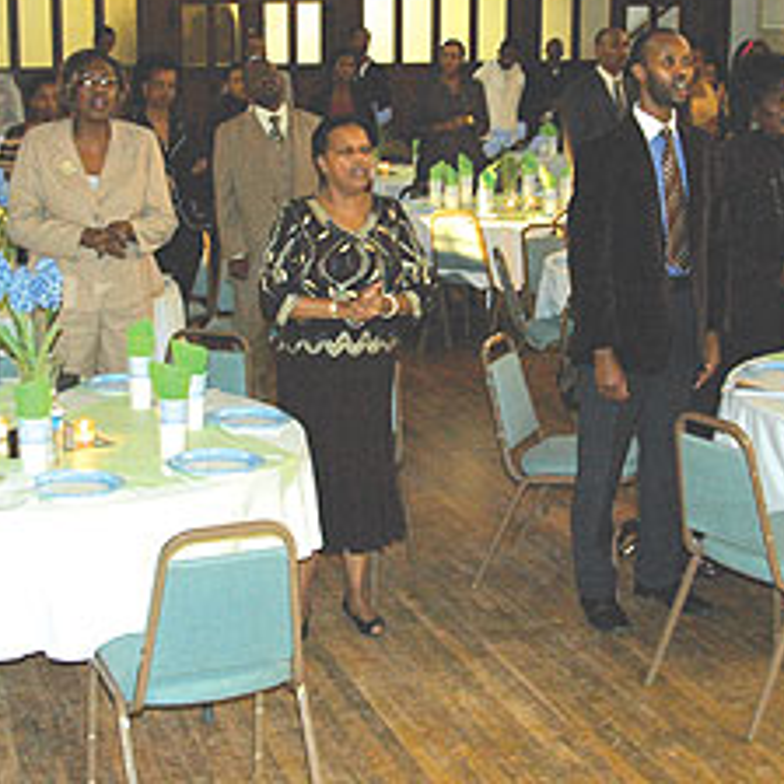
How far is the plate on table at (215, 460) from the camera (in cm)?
400.4
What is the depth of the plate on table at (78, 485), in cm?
380.3
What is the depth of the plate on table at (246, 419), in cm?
445.7
